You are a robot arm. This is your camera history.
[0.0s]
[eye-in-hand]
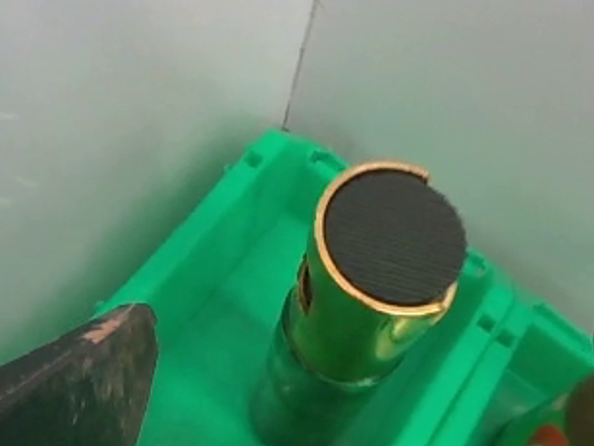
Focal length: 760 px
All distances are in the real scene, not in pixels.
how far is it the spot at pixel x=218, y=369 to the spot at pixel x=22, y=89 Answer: ~183 mm.
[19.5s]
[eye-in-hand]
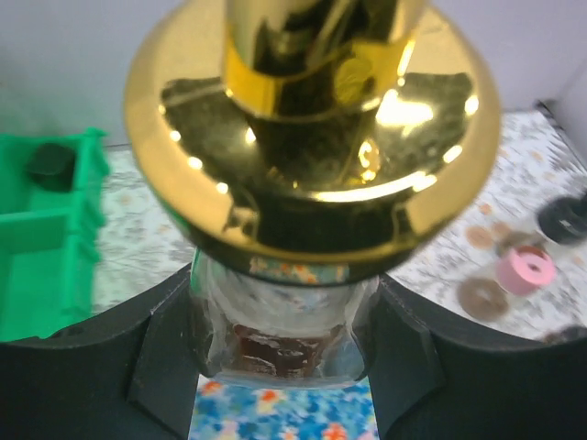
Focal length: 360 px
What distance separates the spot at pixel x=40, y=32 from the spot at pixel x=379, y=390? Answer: ~525 mm.
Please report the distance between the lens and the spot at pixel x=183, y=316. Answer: ~108 mm.
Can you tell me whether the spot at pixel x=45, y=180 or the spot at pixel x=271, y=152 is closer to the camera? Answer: The spot at pixel x=271, y=152.
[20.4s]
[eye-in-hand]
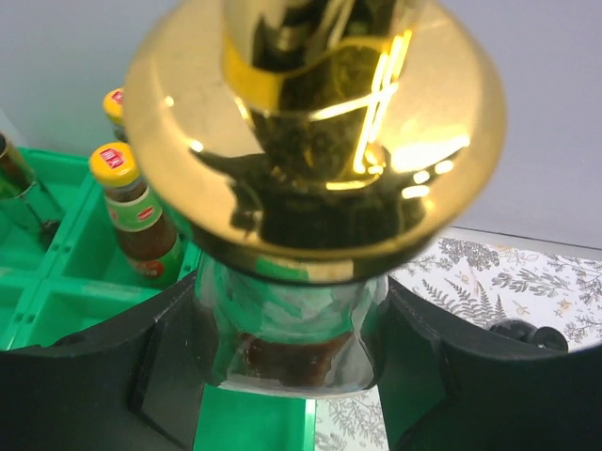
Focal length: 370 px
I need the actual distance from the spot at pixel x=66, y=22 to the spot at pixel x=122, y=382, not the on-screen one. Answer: ~368 mm.
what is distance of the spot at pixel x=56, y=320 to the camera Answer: ~315 mm.
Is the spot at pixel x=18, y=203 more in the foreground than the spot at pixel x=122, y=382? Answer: No.
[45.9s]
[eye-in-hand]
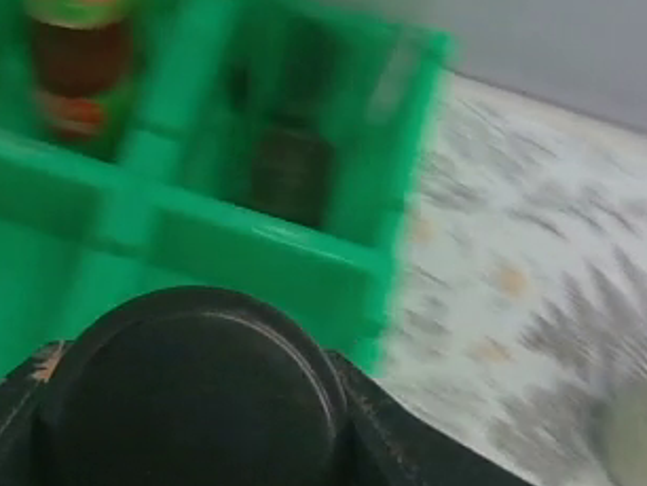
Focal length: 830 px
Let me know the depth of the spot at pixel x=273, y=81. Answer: ~446 mm.
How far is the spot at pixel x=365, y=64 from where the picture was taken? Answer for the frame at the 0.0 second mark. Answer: ~337 mm.
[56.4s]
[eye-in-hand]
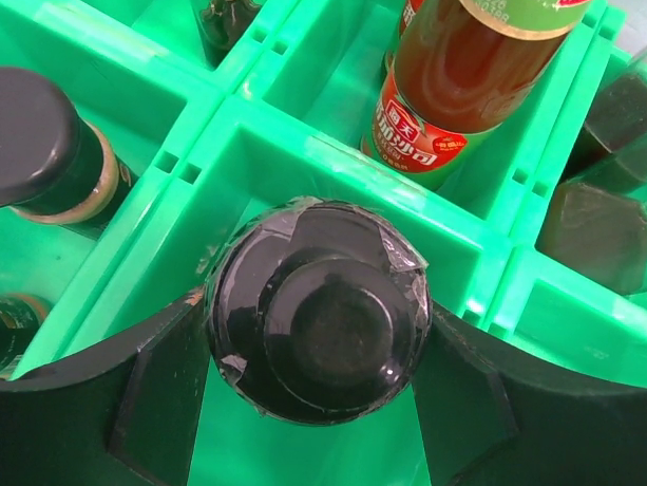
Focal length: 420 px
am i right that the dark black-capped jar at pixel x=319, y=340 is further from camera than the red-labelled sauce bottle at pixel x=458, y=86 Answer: No.
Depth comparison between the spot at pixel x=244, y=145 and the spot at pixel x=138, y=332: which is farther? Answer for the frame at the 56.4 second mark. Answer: The spot at pixel x=244, y=145.
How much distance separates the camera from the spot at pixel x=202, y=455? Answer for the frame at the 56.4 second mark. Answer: ~195 mm.
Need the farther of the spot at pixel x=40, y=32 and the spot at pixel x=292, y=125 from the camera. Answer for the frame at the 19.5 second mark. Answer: The spot at pixel x=40, y=32.
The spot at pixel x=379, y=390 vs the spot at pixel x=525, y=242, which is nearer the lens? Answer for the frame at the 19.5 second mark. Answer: The spot at pixel x=379, y=390.
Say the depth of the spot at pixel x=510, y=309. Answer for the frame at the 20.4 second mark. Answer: ~442 mm.
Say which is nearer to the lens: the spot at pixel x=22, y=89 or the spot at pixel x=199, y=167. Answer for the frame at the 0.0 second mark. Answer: The spot at pixel x=22, y=89.
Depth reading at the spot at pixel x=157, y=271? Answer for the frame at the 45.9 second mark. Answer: ~410 mm.
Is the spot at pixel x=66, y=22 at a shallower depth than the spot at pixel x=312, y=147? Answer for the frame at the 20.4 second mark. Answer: No.
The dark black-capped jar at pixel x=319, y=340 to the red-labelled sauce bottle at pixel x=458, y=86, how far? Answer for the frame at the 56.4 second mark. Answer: ~101 mm.
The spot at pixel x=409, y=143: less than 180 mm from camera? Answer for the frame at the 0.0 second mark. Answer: No.
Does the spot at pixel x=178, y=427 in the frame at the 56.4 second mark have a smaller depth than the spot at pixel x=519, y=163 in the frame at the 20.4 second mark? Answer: Yes.
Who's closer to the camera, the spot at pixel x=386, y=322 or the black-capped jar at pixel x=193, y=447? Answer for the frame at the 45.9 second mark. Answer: The black-capped jar at pixel x=193, y=447.
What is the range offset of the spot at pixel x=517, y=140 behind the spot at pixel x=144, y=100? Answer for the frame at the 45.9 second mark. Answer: ~131 mm.
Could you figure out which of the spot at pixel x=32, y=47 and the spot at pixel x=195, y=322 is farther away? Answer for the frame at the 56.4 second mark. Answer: The spot at pixel x=32, y=47.
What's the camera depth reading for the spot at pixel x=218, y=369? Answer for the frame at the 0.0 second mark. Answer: ~341 mm.
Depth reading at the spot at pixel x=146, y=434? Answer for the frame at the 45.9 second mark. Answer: ~107 mm.
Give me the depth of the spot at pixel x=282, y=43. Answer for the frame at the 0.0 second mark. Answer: ~329 mm.
